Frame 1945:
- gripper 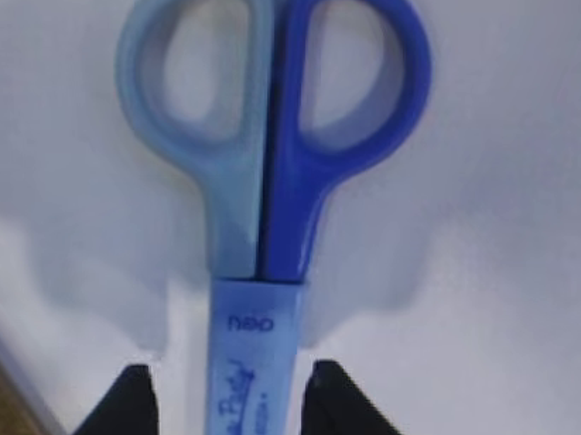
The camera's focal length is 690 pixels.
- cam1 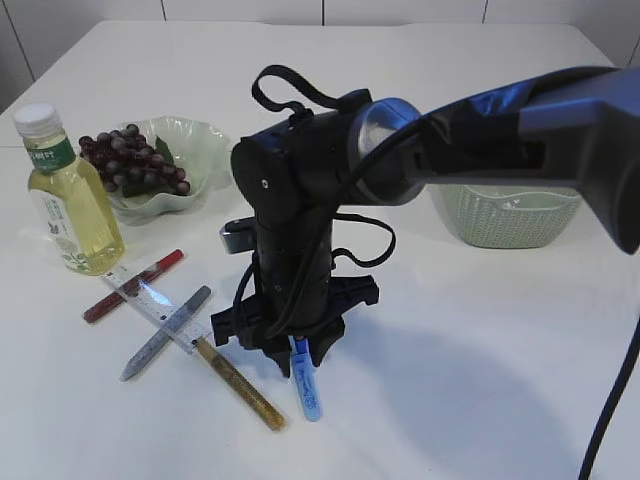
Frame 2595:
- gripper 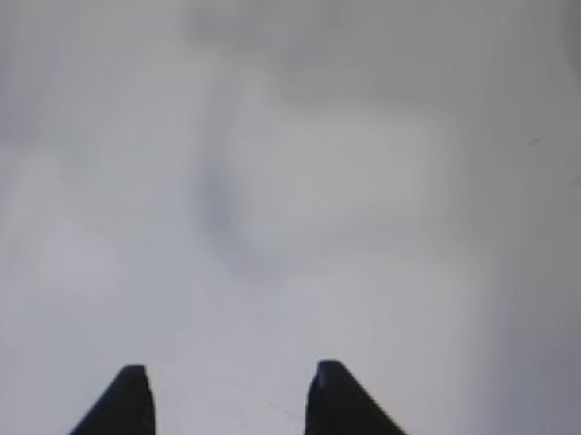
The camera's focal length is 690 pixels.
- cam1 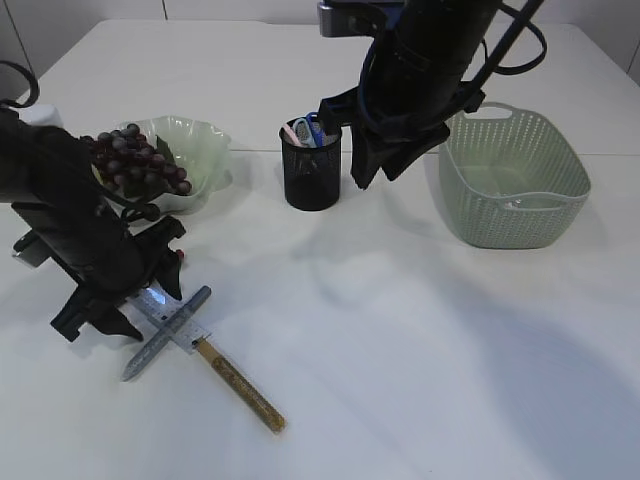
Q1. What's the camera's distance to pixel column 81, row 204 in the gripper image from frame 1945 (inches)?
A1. About 5.0 in.

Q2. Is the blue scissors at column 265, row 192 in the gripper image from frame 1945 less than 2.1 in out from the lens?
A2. No

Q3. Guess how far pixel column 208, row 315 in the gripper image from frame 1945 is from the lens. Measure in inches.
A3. That's 5.1 in.

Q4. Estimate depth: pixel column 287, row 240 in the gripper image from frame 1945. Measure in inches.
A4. Maybe 4.9 in.

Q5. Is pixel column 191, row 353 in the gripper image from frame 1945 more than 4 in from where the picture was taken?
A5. Yes

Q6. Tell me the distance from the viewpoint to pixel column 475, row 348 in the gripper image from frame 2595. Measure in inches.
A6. Roughly 11.5 in from the viewpoint.

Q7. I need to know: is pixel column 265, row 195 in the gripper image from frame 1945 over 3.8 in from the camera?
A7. Yes

